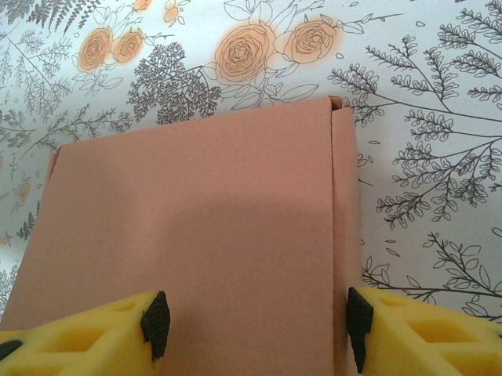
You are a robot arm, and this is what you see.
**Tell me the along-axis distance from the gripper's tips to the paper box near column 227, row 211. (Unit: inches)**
0.8 inches

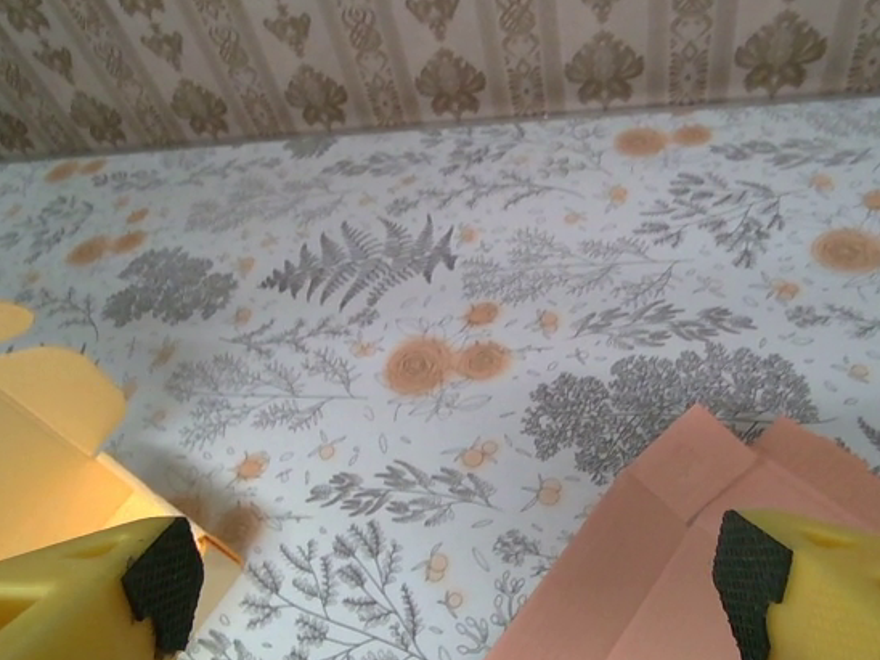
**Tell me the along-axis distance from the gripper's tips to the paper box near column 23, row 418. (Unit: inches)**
6.9 inches

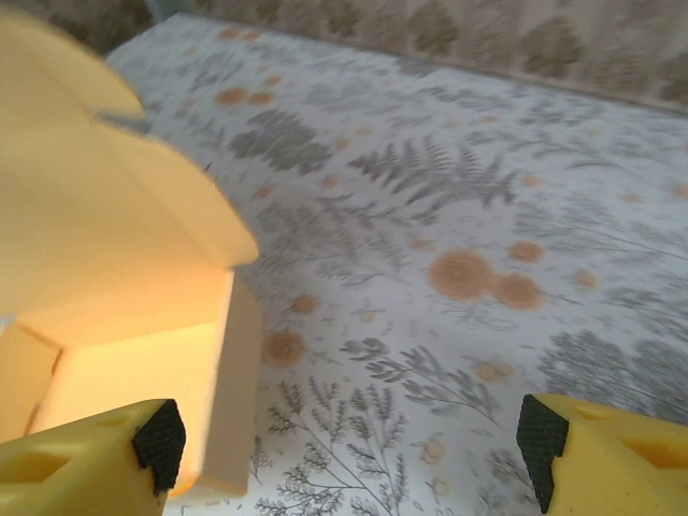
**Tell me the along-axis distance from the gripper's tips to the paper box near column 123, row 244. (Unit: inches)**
4.4 inches

